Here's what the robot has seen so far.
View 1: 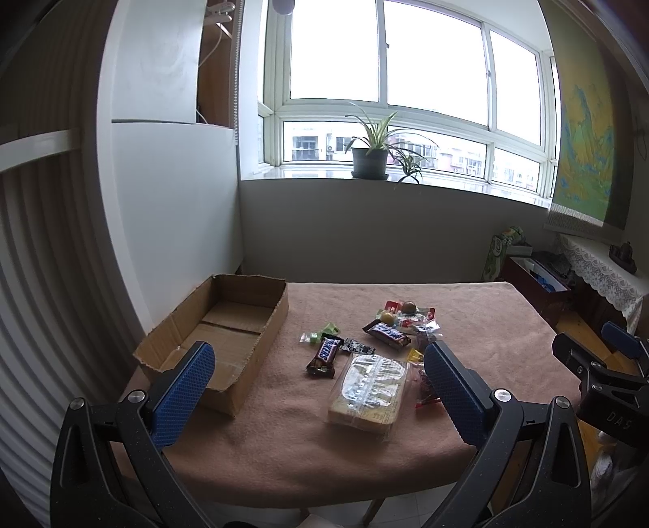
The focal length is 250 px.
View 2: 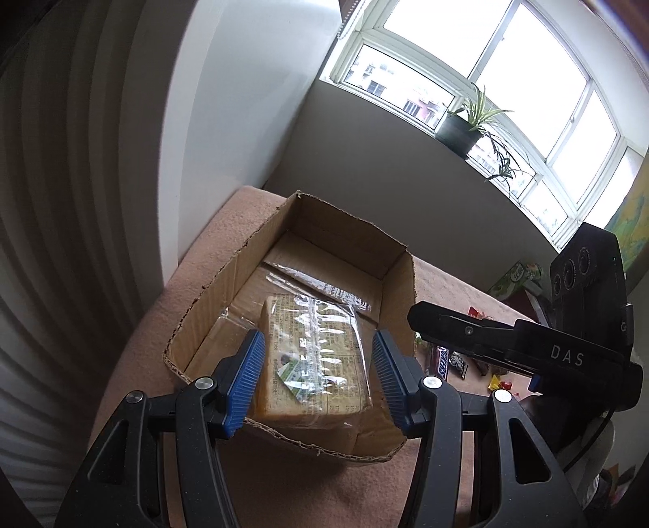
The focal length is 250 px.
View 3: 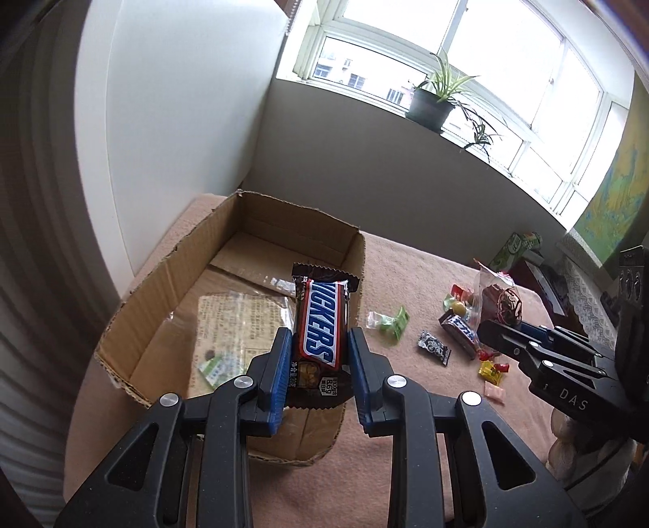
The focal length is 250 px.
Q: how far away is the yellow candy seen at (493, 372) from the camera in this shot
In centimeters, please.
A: Looks like 26.0 cm.
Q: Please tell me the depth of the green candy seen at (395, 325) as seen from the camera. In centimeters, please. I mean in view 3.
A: Estimated at 27.6 cm.
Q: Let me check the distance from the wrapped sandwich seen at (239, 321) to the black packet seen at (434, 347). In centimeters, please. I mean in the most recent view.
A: Estimated: 22.8 cm.
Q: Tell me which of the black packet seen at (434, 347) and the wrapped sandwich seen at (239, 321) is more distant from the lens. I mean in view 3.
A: The black packet is farther.
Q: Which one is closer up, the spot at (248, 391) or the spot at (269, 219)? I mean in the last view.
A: The spot at (248, 391) is closer to the camera.
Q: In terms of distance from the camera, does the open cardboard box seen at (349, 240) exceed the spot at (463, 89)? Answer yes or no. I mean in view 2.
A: no
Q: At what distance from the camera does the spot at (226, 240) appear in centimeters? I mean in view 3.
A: Maybe 29.8 cm.
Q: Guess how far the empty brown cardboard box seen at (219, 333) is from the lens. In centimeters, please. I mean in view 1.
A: It's about 40.4 cm away.
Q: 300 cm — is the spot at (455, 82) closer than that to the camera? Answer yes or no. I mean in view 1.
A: yes
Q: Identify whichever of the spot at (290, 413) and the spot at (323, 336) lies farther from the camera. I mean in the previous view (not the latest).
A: The farther one is the spot at (323, 336).
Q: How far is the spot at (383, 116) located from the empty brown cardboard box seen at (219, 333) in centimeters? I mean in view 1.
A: Close to 159.4 cm.
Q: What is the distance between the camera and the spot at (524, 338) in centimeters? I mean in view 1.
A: Around 36.5 cm.
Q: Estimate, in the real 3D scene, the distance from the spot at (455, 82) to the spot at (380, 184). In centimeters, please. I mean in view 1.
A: roughly 134.3 cm
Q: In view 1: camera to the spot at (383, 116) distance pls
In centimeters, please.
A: The spot at (383, 116) sits about 137.4 cm away.
